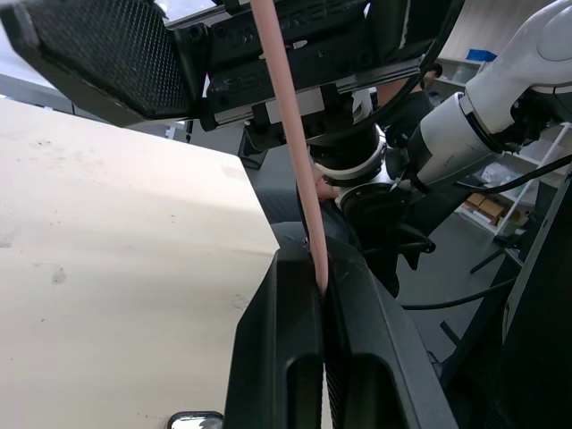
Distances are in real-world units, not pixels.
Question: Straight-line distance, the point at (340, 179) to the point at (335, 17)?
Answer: That's roughly 8.3 inches.

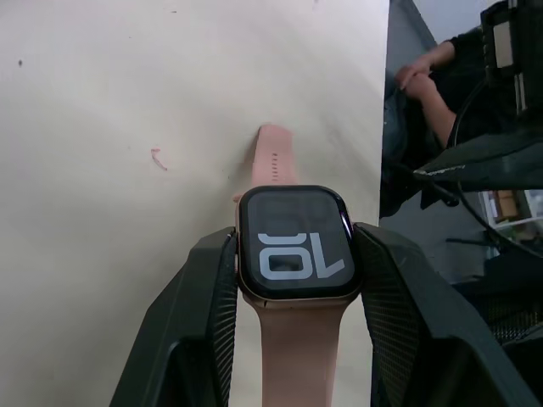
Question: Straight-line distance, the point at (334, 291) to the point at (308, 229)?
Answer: That's roughly 0.8 inches.

